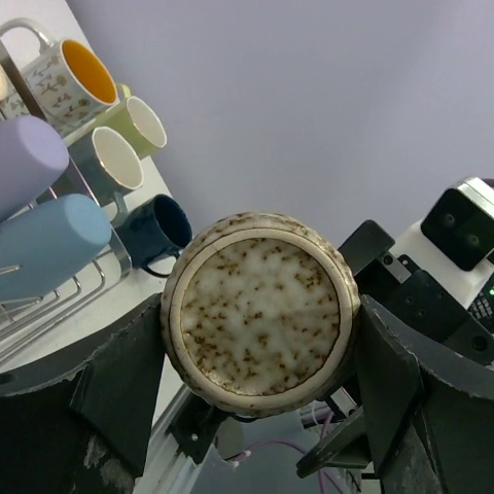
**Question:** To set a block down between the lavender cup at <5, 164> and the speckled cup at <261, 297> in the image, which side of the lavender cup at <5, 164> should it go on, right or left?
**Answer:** right

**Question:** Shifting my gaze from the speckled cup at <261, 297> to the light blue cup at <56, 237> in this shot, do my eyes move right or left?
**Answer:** left

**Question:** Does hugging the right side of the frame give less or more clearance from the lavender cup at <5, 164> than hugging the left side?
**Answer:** more

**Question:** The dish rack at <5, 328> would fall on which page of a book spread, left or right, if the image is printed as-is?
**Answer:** left

